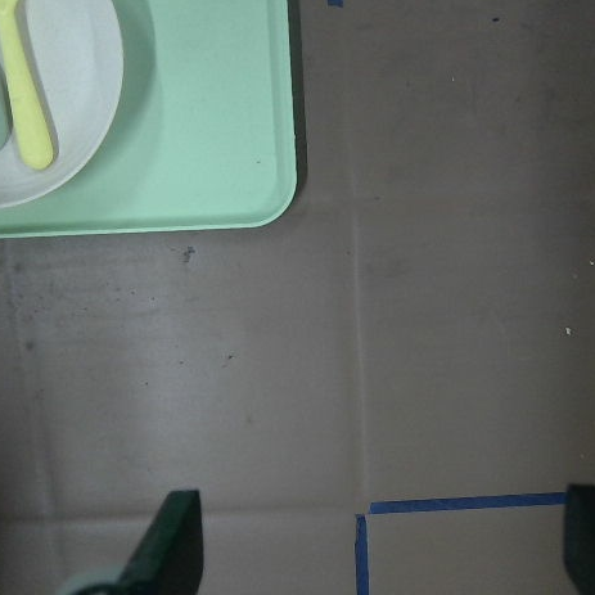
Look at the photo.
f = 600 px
- vertical offset of the plate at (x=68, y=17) from the tool axis in the tool frame, in cm?
- 21.4cm up.
- distance camera the plate
I need it in cm.
- 40.0cm.
- Align with the plate: left or right?
- Left.
